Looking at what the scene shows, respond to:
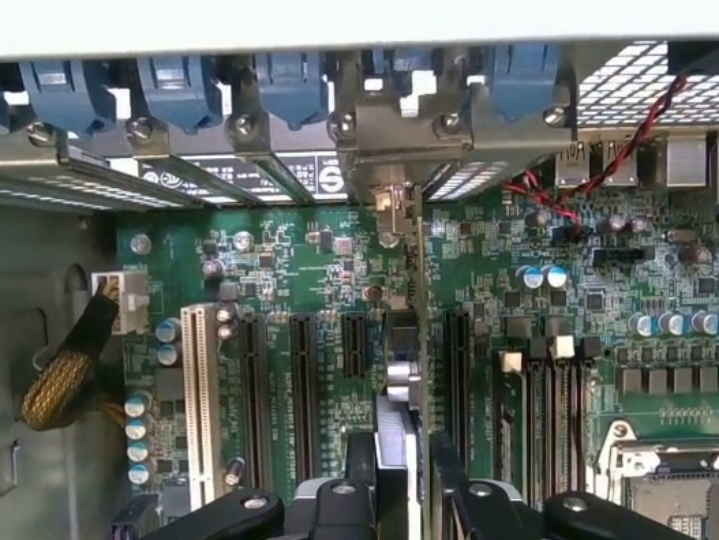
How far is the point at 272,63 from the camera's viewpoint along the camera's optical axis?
0.090 meters

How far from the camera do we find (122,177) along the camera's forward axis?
13.8 centimetres

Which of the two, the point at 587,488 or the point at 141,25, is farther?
the point at 587,488

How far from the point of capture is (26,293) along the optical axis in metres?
0.170

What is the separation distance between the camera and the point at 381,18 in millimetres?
64

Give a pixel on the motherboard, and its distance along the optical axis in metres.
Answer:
[294, 261], 0.216 metres

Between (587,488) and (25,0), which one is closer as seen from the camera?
(25,0)

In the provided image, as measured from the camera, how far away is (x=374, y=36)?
6.4 centimetres

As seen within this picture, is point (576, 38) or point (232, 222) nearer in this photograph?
point (576, 38)

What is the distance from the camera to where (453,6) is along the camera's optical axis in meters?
0.064

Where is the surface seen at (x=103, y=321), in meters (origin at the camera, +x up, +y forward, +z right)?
(-0.016, 0.166, -0.080)

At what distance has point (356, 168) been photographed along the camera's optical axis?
12.3cm

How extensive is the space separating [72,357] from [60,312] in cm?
4.5

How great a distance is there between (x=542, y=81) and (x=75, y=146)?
9.3cm

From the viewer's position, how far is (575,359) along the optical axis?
0.672ft

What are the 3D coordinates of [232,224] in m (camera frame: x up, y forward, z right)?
(0.018, 0.216, -0.051)

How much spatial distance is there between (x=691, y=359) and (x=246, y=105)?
0.204 metres

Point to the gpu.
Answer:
(397,431)

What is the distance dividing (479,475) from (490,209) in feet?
0.355
